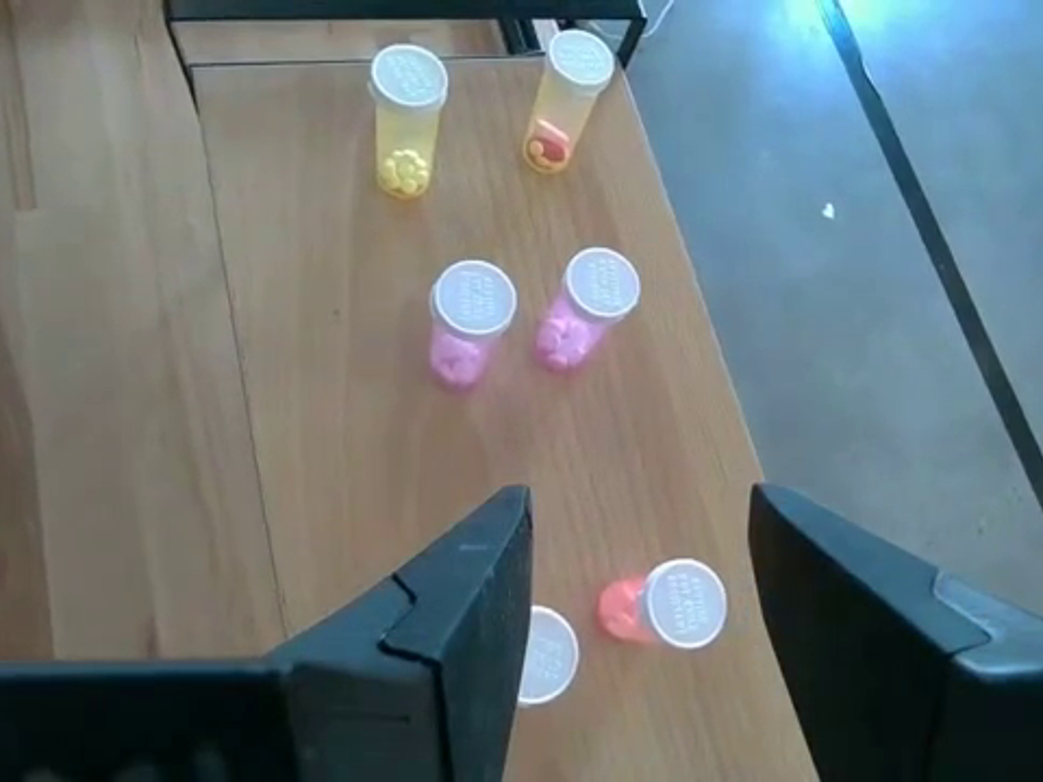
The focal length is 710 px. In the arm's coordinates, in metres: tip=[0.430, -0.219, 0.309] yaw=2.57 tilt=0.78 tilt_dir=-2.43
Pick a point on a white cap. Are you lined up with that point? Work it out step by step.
White cap: at (555, 650)
Where the gripper would land if lowered straight down: (493, 602)
Offset right in the image ≈ 0.009 m
Offset up in the image ≈ -0.018 m
Image right, in the arm's axes = (cos(yaw), sin(yaw)) = (cos(2.57), sin(2.57)) = (-0.841, 0.541)
Image up, in the arm's axes = (-sin(yaw), cos(yaw)) = (-0.541, -0.841)
Move = offset right × image right + offset up × image up = 0.009 × (-0.841, 0.541) + (-0.018) × (-0.541, -0.841) = (0.002, 0.020) m
New position = tip + move = (0.430, -0.219) + (0.002, 0.020) = (0.432, -0.199) m
Distance to move = √(0.002² + 0.020²) = 0.02010 m
Lined up (within 0.02 m)? 0.02010 ≥ 0.02, so no
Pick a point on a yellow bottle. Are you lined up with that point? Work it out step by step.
Yellow bottle: at (409, 79)
Where the gripper would land if lowered straight down: (493, 602)
Offset right in the image ≈ -0.049 m
Offset up in the image ≈ 0.167 m
Image right, in the arm's axes = (cos(yaw), sin(yaw)) = (cos(2.57), sin(2.57)) = (-0.841, 0.541)
Image up, in the arm's axes = (-sin(yaw), cos(yaw)) = (-0.541, -0.841)
Move = offset right × image right + offset up × image up = -0.049 × (-0.841, 0.541) + 0.167 × (-0.541, -0.841) = (-0.049, -0.167) m
New position = tip + move = (0.430, -0.219) + (-0.049, -0.167) = (0.381, -0.386) m
Distance to move = √((-0.049)² + (-0.167)²) = 0.174 m
Lined up (within 0.02 m)? 0.174 ≥ 0.02, so no
